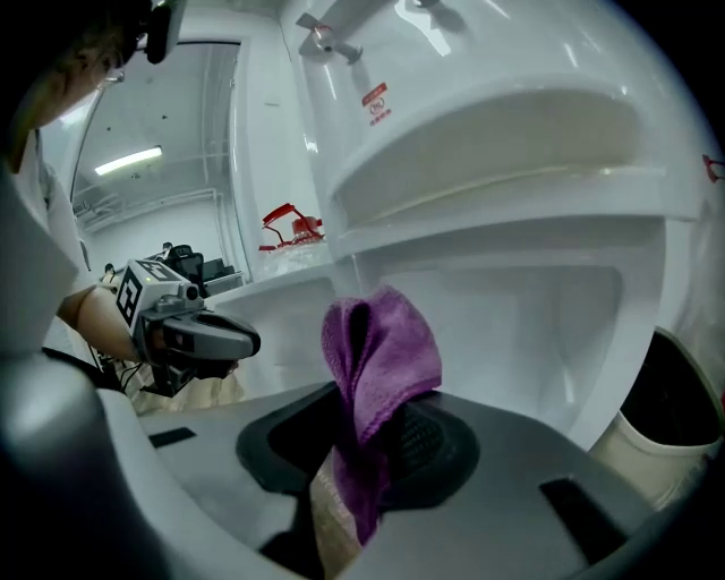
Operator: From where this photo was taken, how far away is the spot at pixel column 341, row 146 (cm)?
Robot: 15.7 centimetres
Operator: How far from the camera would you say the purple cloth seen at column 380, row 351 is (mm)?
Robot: 88 millimetres
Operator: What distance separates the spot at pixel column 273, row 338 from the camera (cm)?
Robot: 29.9 centimetres
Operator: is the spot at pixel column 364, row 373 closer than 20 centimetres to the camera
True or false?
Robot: True
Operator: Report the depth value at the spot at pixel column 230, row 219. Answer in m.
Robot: 2.949 metres
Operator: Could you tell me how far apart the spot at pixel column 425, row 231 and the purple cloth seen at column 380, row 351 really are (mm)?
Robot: 77 millimetres
